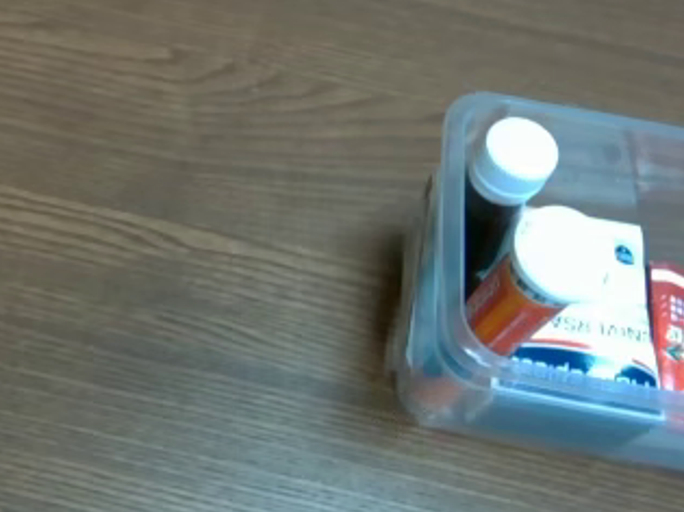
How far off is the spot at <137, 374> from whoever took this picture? 32.7 centimetres
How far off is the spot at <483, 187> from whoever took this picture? 29.8 centimetres
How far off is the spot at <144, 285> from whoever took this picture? 35.0 centimetres
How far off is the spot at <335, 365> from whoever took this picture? 35.4 centimetres
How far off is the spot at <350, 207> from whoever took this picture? 40.4 centimetres
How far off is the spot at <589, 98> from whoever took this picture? 48.9 centimetres
